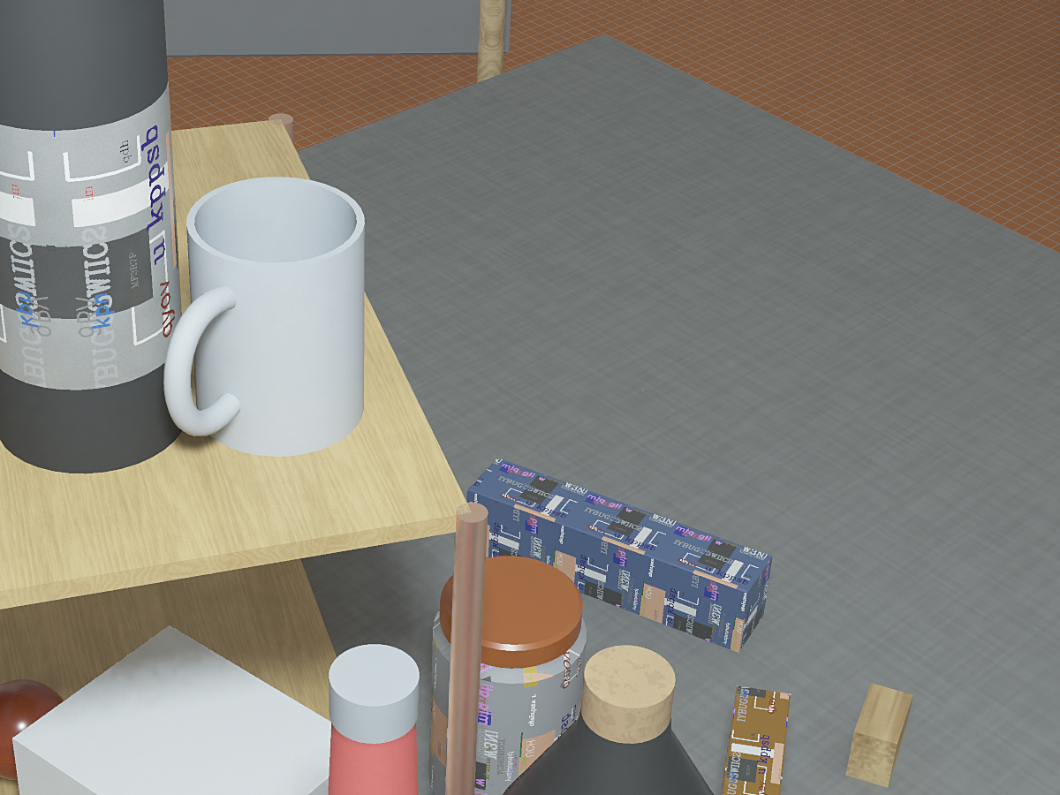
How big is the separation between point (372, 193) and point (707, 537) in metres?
0.504

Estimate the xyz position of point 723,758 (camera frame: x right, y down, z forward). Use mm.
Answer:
(102, 190, 1079)

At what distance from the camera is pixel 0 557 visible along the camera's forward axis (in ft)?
2.478

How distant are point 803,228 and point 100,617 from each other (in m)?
0.647

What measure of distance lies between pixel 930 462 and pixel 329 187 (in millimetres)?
605

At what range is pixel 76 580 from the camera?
0.749 metres

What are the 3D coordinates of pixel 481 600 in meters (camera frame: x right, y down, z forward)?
(-0.019, 0.080, 0.813)

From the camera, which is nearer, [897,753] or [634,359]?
[897,753]

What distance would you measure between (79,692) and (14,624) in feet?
0.462

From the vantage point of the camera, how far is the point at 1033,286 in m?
1.483

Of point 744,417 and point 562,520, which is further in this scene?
point 744,417

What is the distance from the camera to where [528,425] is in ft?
4.308

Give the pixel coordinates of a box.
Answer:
(626, 554)

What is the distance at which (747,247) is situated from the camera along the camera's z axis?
1.508 m

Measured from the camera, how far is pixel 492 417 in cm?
131.8

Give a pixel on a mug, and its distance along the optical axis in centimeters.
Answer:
(271,318), 77.6 centimeters

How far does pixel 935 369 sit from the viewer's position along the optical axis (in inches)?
54.67

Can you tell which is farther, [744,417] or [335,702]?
[744,417]

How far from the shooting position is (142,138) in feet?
2.403
